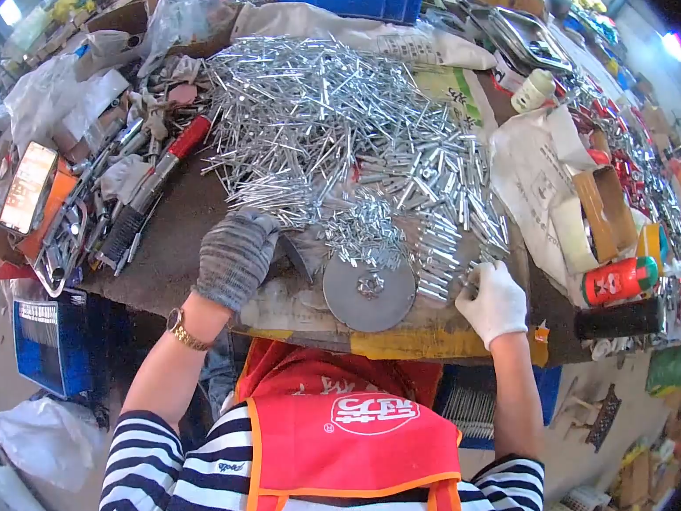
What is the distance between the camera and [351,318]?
0.353 meters

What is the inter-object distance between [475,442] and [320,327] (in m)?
0.594

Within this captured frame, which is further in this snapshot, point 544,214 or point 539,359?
point 544,214

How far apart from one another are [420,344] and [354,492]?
0.240 metres

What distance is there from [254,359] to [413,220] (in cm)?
35.2

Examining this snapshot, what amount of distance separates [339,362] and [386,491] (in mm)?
269

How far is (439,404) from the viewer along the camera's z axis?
0.540 meters

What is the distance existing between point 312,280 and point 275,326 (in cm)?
8.0

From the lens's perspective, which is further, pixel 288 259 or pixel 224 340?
pixel 224 340

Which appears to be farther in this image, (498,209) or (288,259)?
(498,209)

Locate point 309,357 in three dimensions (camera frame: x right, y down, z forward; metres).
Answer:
(-0.050, 0.166, 0.420)

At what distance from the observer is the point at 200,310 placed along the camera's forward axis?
0.851 feet

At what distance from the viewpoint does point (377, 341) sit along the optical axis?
0.352 metres

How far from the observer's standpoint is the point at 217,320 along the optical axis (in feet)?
0.888

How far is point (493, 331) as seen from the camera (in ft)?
0.962

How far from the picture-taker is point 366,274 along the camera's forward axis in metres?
0.366

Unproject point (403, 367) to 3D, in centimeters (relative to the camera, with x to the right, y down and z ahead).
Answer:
(11.7, 20.5, 46.0)

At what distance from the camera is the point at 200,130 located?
38.1cm

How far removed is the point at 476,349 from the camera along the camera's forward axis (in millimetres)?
360

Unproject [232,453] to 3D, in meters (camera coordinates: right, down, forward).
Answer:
(-0.096, 0.177, 0.180)

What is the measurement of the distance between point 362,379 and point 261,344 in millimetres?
193
